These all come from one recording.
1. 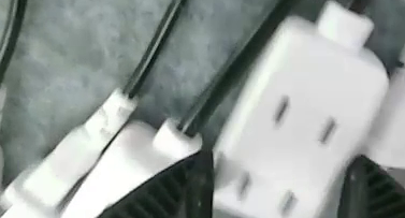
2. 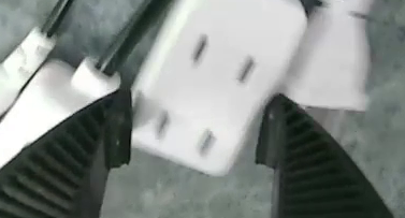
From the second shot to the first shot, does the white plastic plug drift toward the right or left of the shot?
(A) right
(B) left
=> A
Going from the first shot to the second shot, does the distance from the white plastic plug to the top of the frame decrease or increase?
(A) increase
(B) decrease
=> B
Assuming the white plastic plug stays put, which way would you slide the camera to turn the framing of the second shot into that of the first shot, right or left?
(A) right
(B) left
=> B
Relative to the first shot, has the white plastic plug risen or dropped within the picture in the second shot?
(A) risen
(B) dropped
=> A
